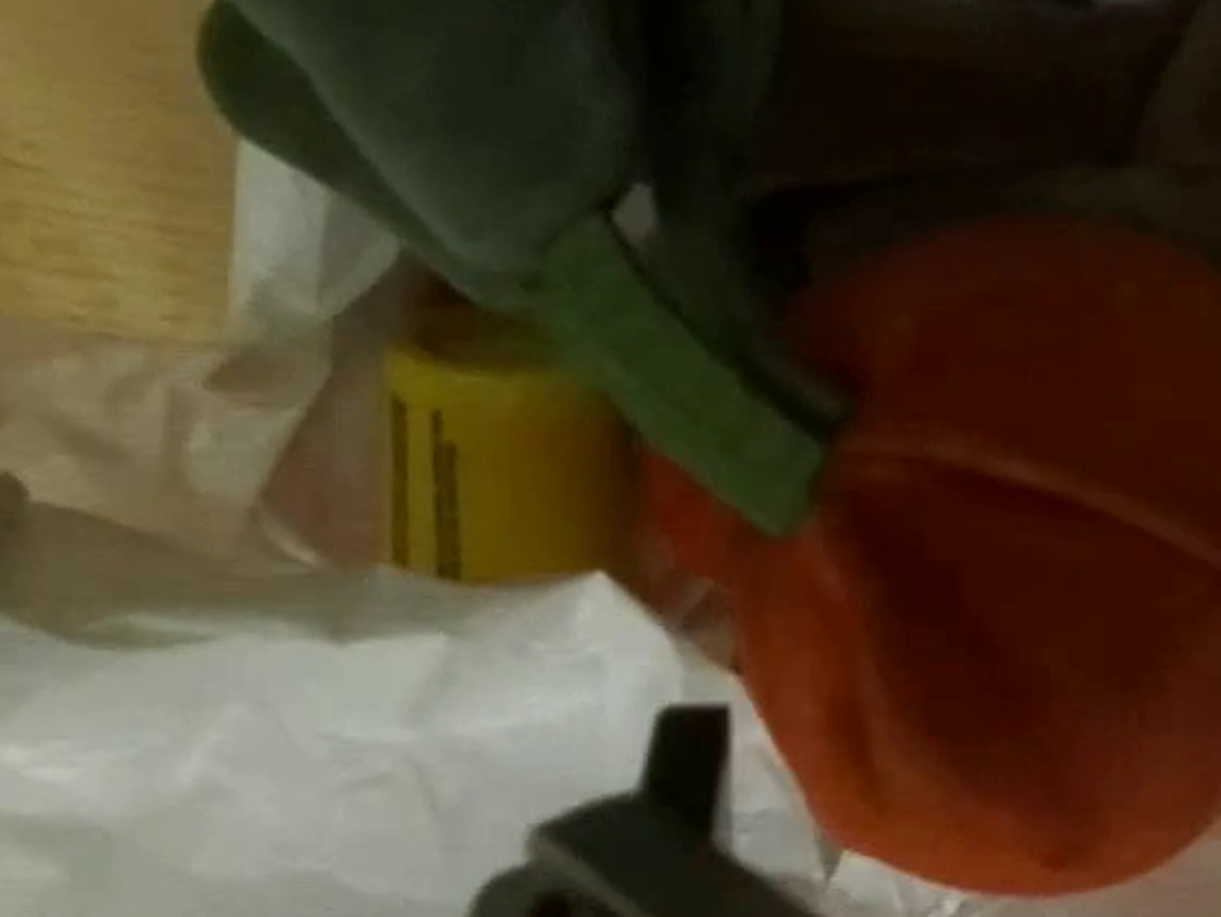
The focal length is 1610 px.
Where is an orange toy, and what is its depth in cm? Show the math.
Location: (1042, 594)
Edges: (877, 257), (1197, 835)
Apparent span = √((1197 - 877)² + (835 - 257)²) = 661 px
Physical span ≈ 7.8 cm
Depth = focal length · physical span / apparent span = 1610 · 7.8 / 661 = 19.0 cm
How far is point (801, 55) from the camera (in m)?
0.219
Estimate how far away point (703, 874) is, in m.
0.120
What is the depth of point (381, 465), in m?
0.278
